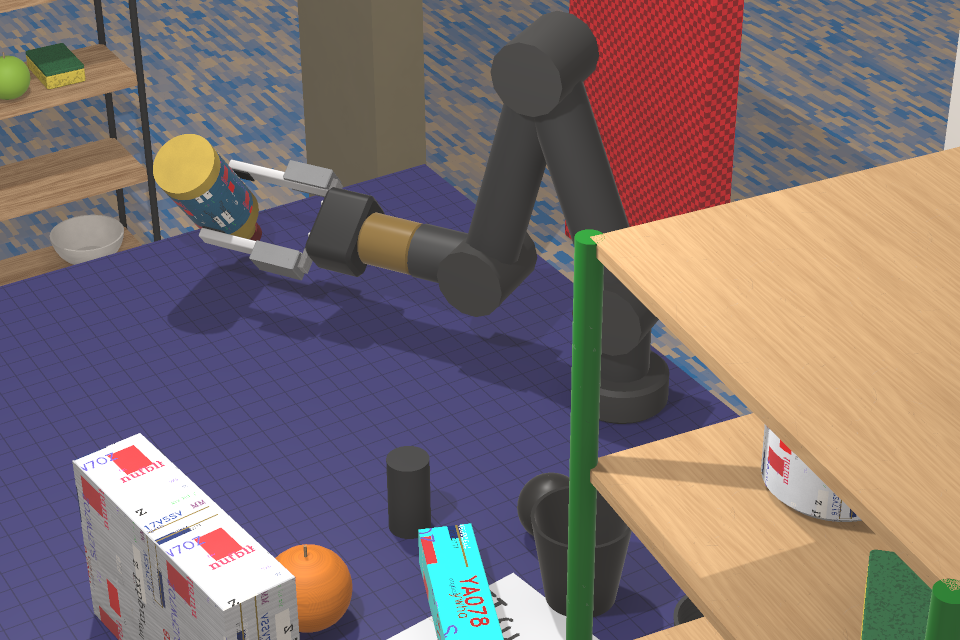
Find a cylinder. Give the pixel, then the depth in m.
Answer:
[408,491], 1.649 m

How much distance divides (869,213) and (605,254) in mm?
159

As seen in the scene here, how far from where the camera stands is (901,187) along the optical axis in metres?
1.183

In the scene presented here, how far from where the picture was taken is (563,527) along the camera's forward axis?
1613 millimetres

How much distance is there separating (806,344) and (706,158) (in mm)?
1915

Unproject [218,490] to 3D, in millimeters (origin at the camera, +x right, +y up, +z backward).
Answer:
(-225, -146, -1733)

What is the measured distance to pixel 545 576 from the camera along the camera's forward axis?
1.581 meters

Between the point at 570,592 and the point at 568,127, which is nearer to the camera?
the point at 570,592

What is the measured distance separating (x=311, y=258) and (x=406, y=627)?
453 mm

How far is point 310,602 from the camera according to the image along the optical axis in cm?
154.0

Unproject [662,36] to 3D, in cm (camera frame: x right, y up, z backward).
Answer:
(26.5, 41.2, -293.4)

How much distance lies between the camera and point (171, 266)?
204.9cm

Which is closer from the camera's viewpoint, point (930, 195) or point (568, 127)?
point (930, 195)

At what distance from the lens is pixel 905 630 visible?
1.049 metres

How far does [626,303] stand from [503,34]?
236.0 centimetres

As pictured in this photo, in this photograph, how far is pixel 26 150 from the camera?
3627mm

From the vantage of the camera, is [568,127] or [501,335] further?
[501,335]

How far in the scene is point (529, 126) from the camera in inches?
67.72
